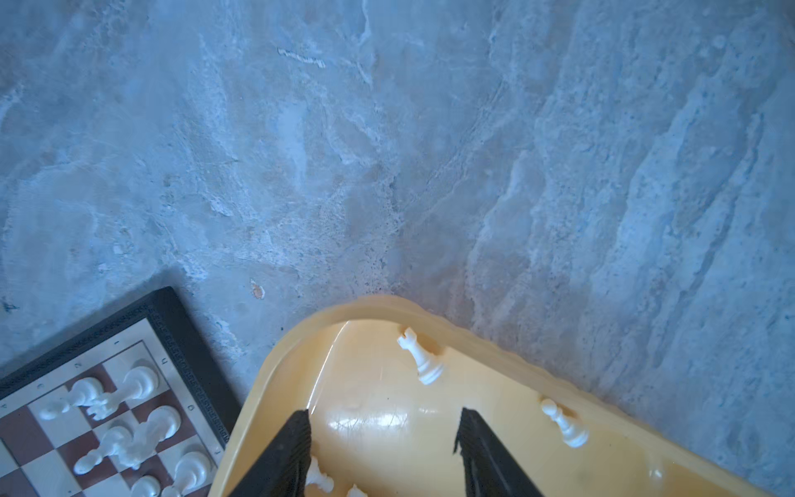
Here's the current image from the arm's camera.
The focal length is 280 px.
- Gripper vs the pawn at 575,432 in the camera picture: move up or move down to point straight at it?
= down
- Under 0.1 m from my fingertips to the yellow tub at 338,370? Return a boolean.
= True
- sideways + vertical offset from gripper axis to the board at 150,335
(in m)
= 0.136 left, 0.020 down
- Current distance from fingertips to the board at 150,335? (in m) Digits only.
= 0.155
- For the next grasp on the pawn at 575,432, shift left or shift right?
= right
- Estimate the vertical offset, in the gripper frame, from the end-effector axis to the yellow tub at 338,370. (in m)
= 0.041 down
